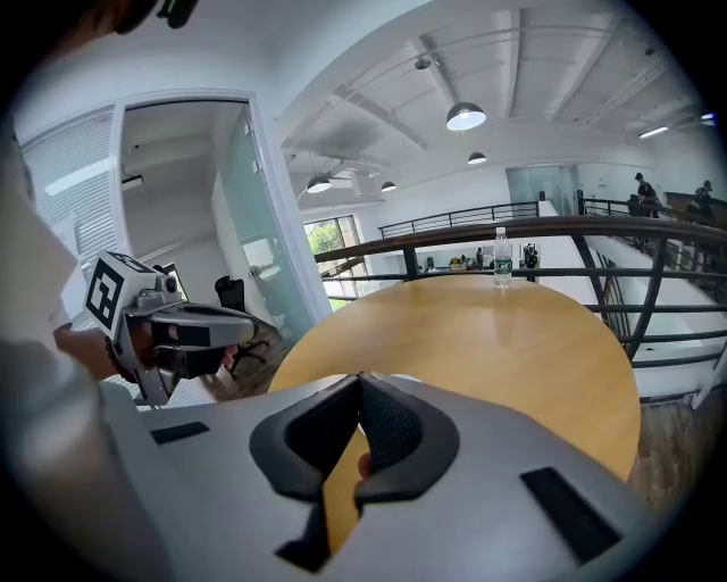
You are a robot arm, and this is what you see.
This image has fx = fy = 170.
[INFO] less depth (point (316, 135) vs point (261, 272)): point (261, 272)
[INFO] camera-nearest of point (492, 283) and point (269, 330): point (492, 283)
[INFO] point (294, 289) or point (429, 154) nearer camera: point (294, 289)
[INFO] distance camera to point (387, 214) (m): 7.03
[INFO] point-to-point distance point (492, 283)–point (316, 135) (m): 4.48
